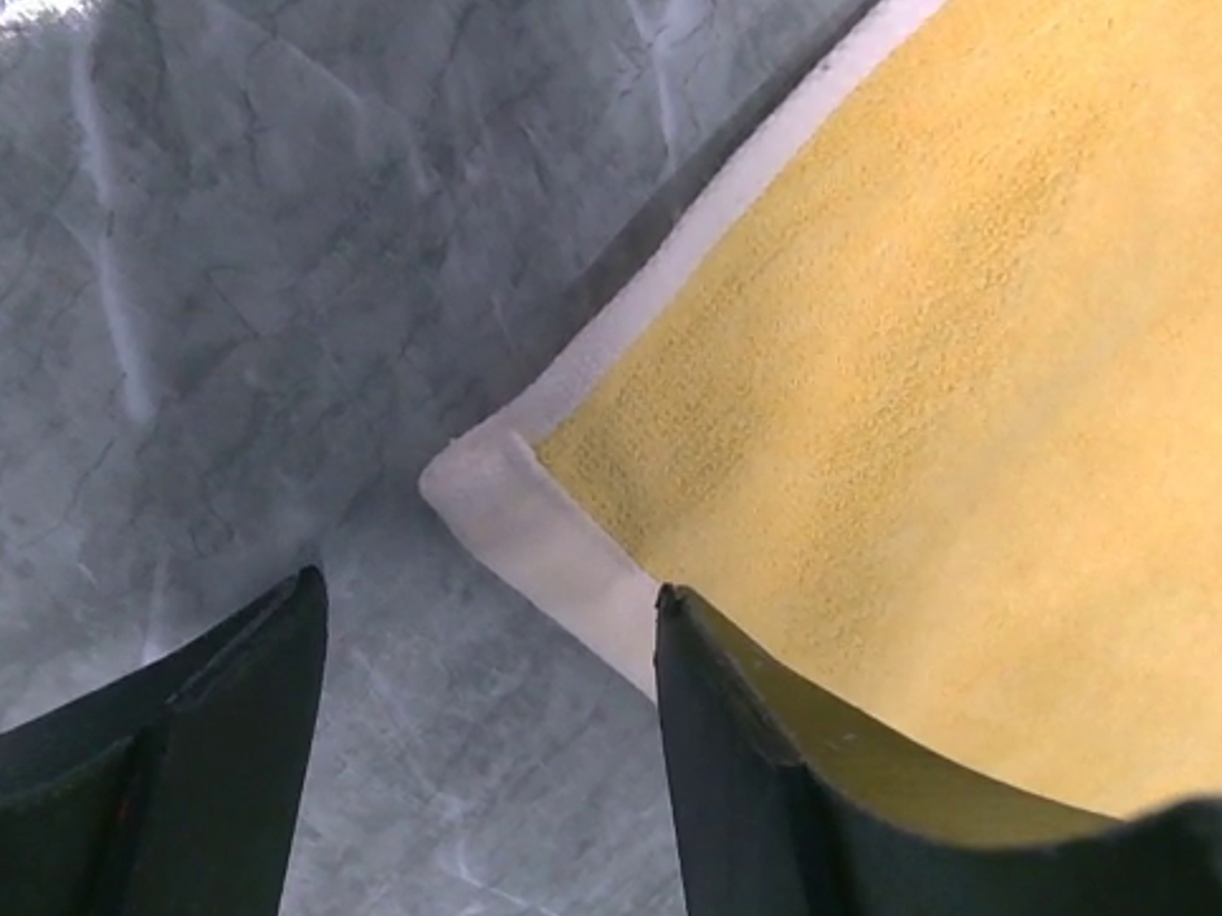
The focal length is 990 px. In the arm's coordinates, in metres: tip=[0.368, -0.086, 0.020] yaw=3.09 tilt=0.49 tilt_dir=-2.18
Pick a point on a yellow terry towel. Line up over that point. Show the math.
Yellow terry towel: pixel (967, 390)
Where the gripper would land: (474, 567)
Offset right in the picture ≈ 0.087 m
Offset up in the picture ≈ 0.023 m
Picture right, in the arm's axes = (cos(yaw), sin(yaw)) = (cos(3.09), sin(3.09)) = (-0.999, 0.052)
Picture up, in the arm's axes = (-sin(yaw), cos(yaw)) = (-0.052, -0.999)
Move = offset right × picture right + offset up × picture up = 0.087 × (-0.999, 0.052) + 0.023 × (-0.052, -0.999) = (-0.088, -0.018) m
Goal = tip + move = (0.368, -0.086) + (-0.088, -0.018) = (0.280, -0.104) m
Distance to move = √((-0.088)² + (-0.018)²) = 0.090 m
Already lined up (within 0.02 m)? 0.090 ≥ 0.02, so no
